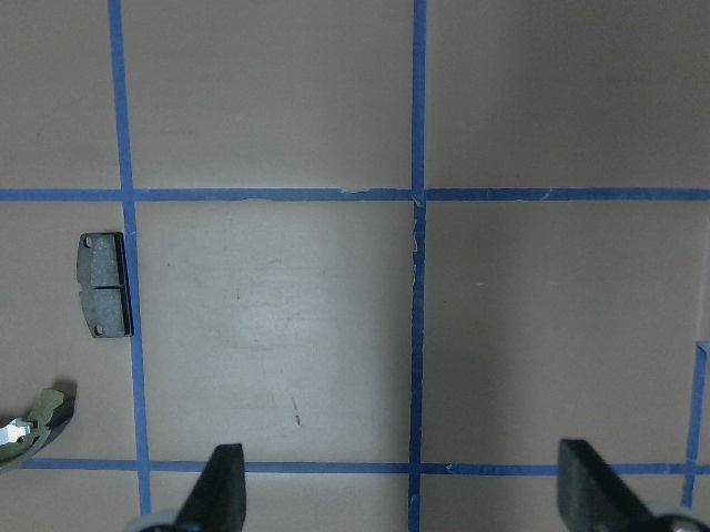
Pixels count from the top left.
Operator: does the camera sit more than 1 m from the spot at (608, 389)
Robot: No
Operator: Roughly how far is the spot at (351, 75) from the spot at (79, 374) in the actual scene? Answer in metres. A rough figure will do. Answer in a sentence.
Robot: A string stretched from the spot at (351, 75) to the spot at (79, 374) would measure 0.34 m.
Operator: Let me check the distance from the spot at (608, 389) to the spot at (71, 78). Answer in metres. A rough figure will do. Answer in a sentence.
Robot: As the crow flies, the spot at (608, 389) to the spot at (71, 78) is 0.52 m.
Operator: Please report the distance between the lens and the spot at (71, 78). Answer in metres. A rough figure will do. Answer in a sentence.
Robot: The z-distance from the camera to the spot at (71, 78) is 0.41 m.
Operator: What's the z-distance of the spot at (351, 75) from the camera? Answer in metres. A rough figure will do. Answer in a sentence.
Robot: The spot at (351, 75) is at a depth of 0.41 m.
Operator: Tell me the distance from the viewpoint to the spot at (162, 18). Answer in metres. A rough figure will do. Answer in a sentence.
Robot: The range from the camera to the spot at (162, 18) is 0.41 m.
